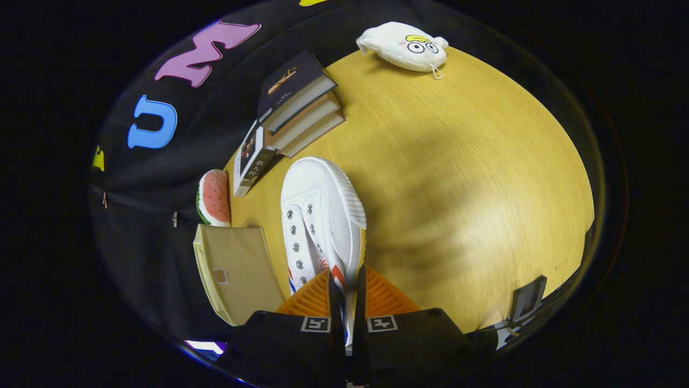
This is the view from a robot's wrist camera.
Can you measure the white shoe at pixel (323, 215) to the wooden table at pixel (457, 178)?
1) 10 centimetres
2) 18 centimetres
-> 2
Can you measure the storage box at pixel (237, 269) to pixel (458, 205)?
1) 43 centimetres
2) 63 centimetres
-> 1
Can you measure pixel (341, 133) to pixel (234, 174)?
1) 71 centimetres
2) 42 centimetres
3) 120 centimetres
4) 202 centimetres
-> 2
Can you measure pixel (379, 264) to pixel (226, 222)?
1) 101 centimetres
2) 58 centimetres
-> 2
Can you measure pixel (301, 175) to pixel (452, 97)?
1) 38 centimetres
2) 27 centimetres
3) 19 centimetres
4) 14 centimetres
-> 2
